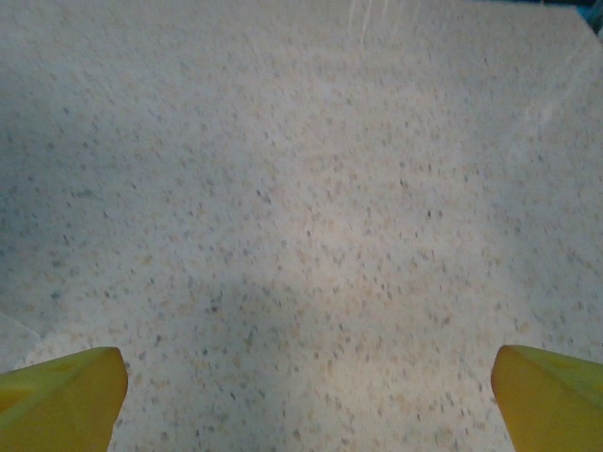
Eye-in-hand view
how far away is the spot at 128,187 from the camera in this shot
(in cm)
20.9 cm

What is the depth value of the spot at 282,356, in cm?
16.4 cm

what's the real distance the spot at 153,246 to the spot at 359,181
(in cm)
12.3 cm

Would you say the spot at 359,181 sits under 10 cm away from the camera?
No

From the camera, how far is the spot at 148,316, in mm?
169 mm

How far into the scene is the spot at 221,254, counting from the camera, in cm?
19.0 cm

